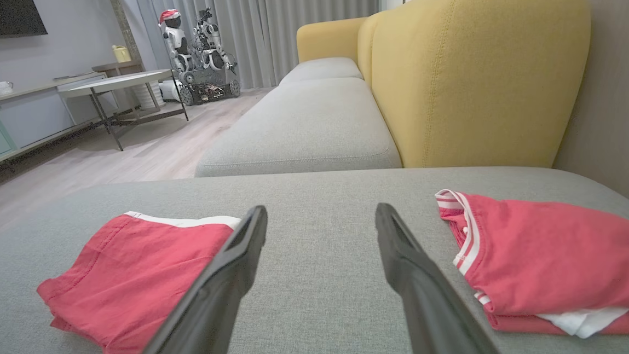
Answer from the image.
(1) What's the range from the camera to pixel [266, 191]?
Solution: 18 inches.
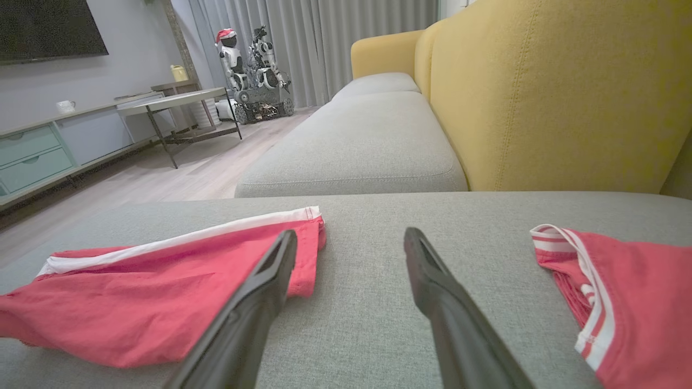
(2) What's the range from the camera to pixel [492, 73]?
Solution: 18 inches.
